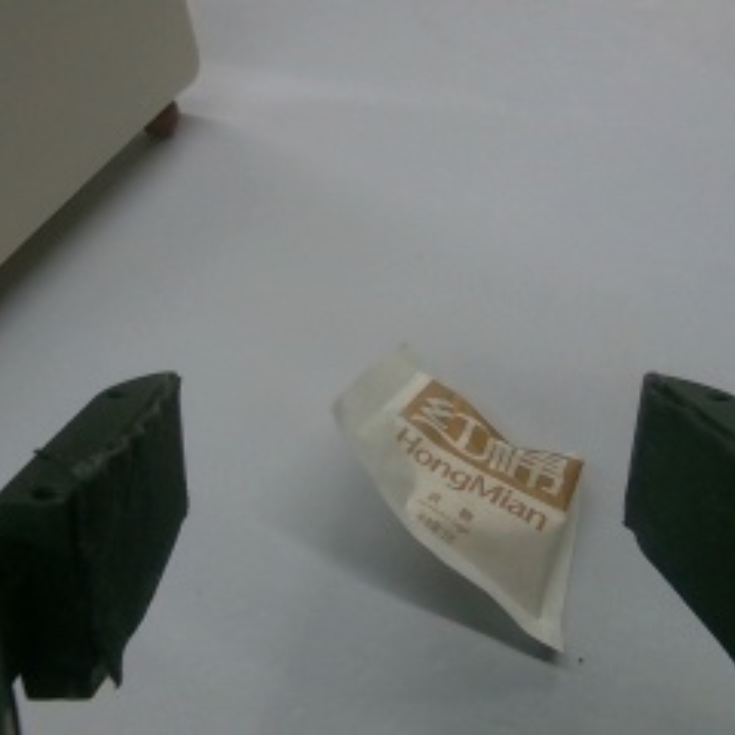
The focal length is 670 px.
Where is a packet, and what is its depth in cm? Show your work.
Pixel: (479, 494)
Endpoints: (357, 382), (568, 558)
Apparent size = √((568 - 357)² + (558 - 382)²) = 275 px
Real size ≈ 6.2 cm
Distance from the camera = focal length × real size / apparent size = 670 × 6.2 / 275 = 15.1 cm
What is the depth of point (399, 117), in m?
0.262
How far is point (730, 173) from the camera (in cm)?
23.0
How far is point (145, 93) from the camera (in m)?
0.232
